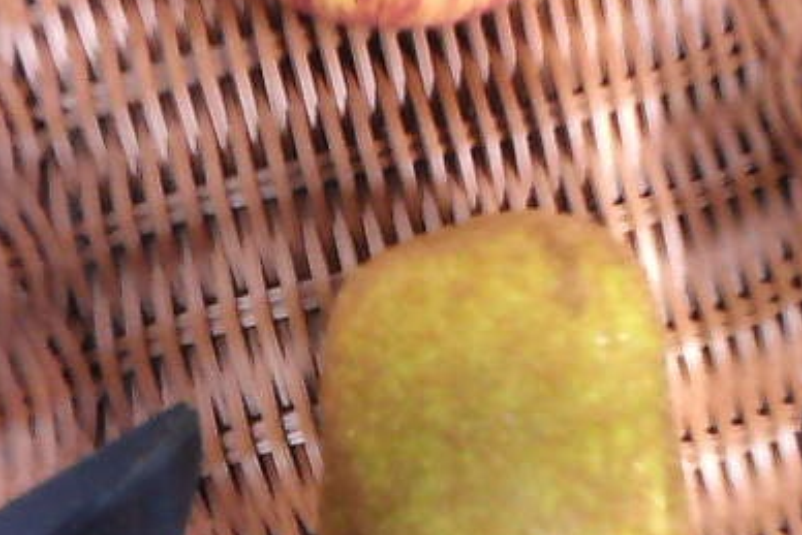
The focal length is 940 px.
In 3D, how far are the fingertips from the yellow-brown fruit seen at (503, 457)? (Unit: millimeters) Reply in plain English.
Distance from the claw tips to the yellow-brown fruit seen at (503, 457) is estimated at 7 mm.

